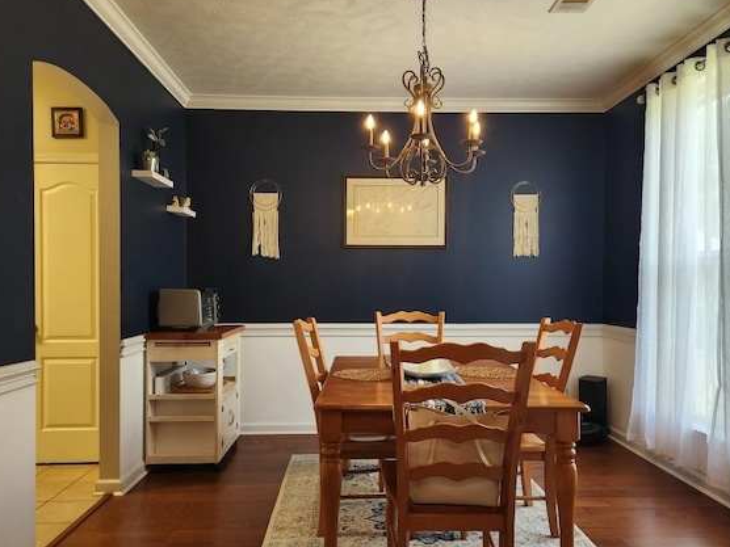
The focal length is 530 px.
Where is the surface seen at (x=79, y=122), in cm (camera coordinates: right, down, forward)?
(-188, -100, 349)

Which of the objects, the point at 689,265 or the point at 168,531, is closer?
the point at 168,531

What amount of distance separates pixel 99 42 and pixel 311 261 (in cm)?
218

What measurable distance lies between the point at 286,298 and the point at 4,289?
8.13 ft

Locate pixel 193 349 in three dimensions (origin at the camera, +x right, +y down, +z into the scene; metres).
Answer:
(-1.12, 0.50, 3.46)

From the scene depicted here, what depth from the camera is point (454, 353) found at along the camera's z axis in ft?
5.56

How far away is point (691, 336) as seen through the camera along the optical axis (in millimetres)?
3109

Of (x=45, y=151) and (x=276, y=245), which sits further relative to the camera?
(x=276, y=245)

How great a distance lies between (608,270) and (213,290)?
316cm

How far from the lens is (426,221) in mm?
4431

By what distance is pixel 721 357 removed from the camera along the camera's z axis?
9.16 ft

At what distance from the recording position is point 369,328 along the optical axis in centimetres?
437

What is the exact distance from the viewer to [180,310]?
3539mm

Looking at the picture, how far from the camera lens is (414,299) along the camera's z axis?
175 inches

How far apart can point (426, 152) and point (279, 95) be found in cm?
208

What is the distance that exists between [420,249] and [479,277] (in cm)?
55

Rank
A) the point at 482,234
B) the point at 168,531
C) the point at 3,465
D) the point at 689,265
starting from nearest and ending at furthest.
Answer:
the point at 3,465 < the point at 168,531 < the point at 689,265 < the point at 482,234

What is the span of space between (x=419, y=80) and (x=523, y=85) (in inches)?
70.3

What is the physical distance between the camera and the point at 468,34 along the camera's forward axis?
10.6 feet

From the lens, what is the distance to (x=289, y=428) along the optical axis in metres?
4.34

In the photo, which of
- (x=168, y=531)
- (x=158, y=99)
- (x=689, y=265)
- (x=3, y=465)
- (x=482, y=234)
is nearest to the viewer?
(x=3, y=465)

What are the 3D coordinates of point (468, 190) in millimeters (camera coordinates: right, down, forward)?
(865, -695, 4458)

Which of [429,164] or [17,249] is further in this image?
[429,164]
